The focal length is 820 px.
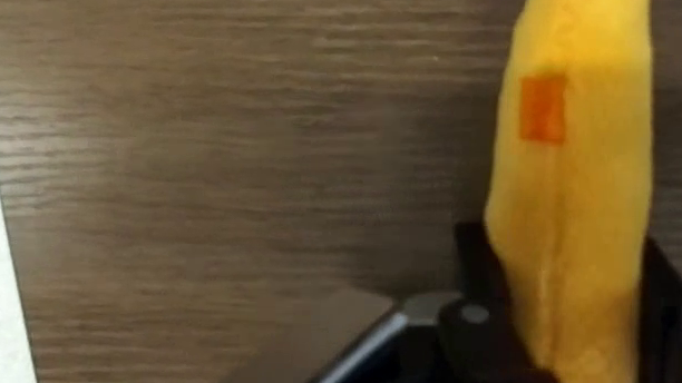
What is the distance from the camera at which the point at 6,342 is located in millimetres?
1116

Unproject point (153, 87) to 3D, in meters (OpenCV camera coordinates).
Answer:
(-0.040, -0.023, 0.182)

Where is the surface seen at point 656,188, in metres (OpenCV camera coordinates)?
(0.066, -0.001, 0.165)

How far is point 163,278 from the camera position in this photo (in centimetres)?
19.8

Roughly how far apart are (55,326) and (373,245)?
0.085 m

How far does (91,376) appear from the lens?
0.213 meters

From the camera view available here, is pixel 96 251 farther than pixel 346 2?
Yes

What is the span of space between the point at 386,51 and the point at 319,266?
52 millimetres

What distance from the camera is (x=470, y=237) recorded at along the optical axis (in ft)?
0.537

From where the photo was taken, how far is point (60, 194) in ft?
0.646

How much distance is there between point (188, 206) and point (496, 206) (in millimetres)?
75

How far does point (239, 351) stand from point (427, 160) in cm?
6.8

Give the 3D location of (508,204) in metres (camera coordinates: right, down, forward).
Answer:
(0.031, 0.002, 0.146)

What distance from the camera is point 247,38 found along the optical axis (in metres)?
0.173

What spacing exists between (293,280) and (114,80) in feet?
0.195

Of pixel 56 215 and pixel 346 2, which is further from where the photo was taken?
pixel 56 215

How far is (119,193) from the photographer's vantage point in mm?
193

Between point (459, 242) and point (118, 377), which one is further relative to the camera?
point (118, 377)

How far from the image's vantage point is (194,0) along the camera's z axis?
0.568ft

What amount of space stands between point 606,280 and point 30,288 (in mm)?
140

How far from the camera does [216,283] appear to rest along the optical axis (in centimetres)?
19.6
